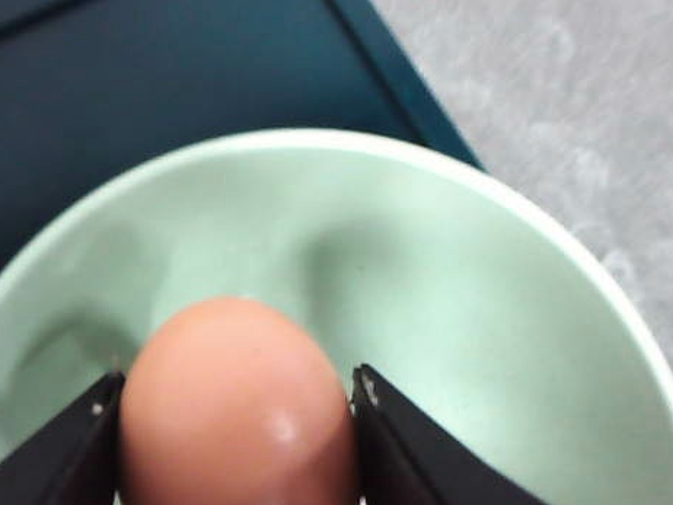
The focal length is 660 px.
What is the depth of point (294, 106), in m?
0.188
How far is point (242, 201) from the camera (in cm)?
14.4
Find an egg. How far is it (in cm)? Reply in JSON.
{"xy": [241, 464], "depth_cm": 9.9}
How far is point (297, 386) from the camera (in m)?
0.107
